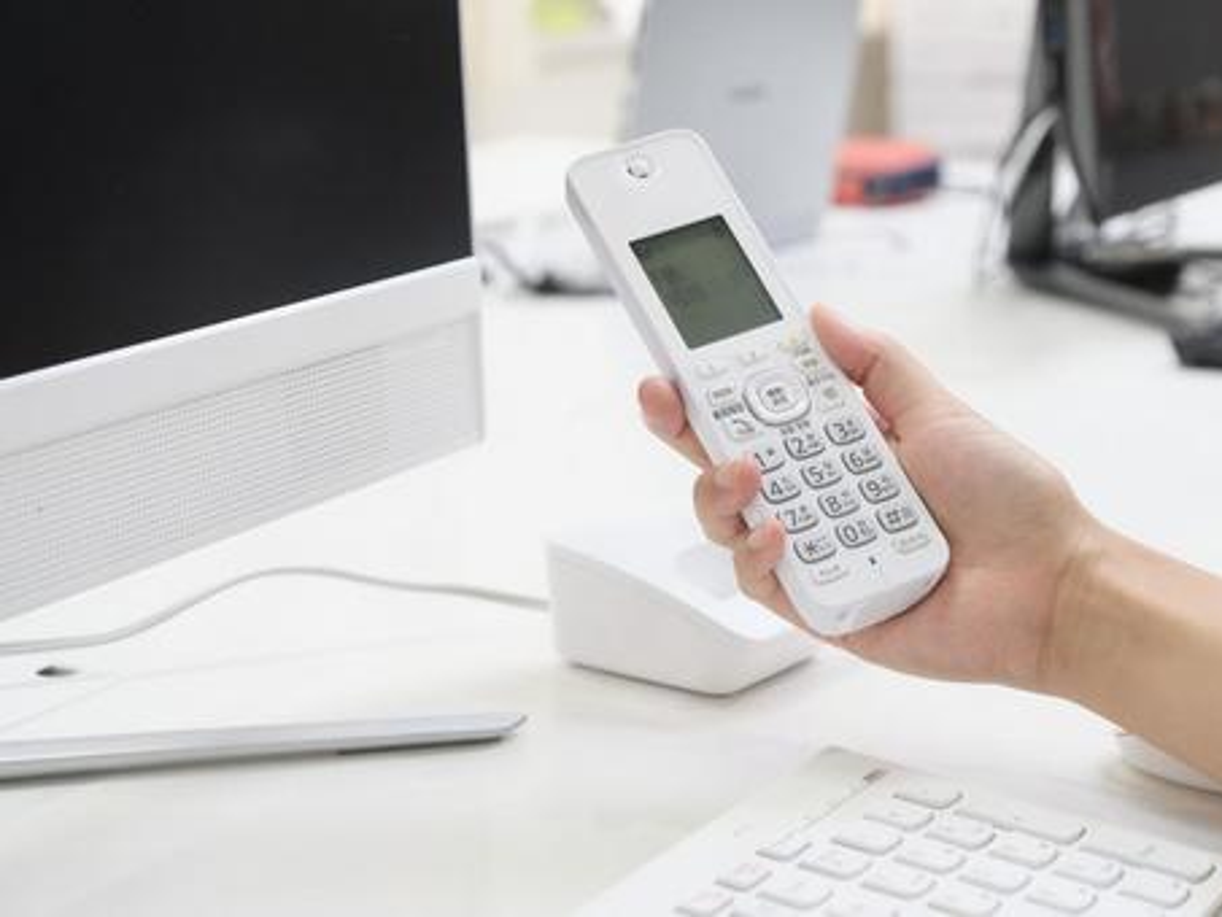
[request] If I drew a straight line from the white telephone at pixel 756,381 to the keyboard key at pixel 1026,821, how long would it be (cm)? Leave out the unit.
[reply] 16.0
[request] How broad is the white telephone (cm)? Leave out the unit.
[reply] 4.3
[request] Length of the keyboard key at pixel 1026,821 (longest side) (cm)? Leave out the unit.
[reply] 3.2
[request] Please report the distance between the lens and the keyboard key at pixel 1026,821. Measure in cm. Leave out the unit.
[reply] 74.9
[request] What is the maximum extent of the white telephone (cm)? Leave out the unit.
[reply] 15.6
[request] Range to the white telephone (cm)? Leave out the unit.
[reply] 83.6
